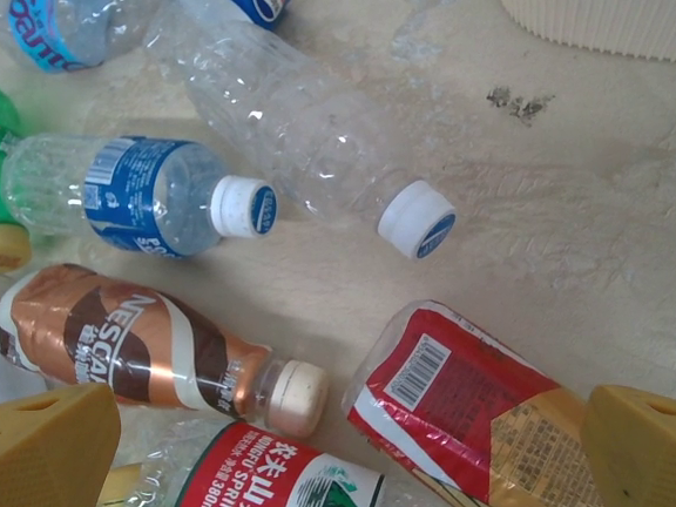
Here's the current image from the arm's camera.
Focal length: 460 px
[request] The crumpled red-labelled bottle at <466, 412> left of the hand? Yes or no?
[reply] no
[request] If the crumpled red-labelled bottle at <466, 412> marks the destination, how far should the blue-labelled bottle at <137, 195> travel left/right, up/down and forward/back as the camera sees it? (in cm)
[reply] right 13.9 centimeters, then down 7.8 centimeters, then back 7.1 centimeters
